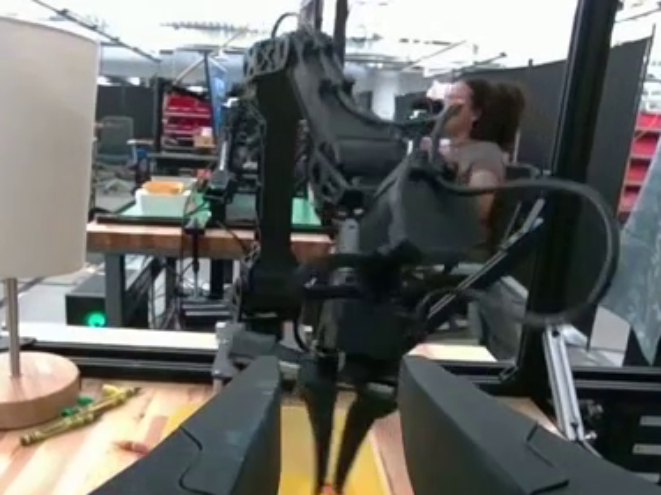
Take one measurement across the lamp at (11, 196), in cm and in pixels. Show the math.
Physical span ≈ 41.1 cm
Edge pixels: (9, 427), (14, 20)
Span in the image = √((14 - 9)² + (427 - 20)²) = 407 px
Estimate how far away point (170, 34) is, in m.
5.121
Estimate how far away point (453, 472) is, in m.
0.078
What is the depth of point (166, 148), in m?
3.256
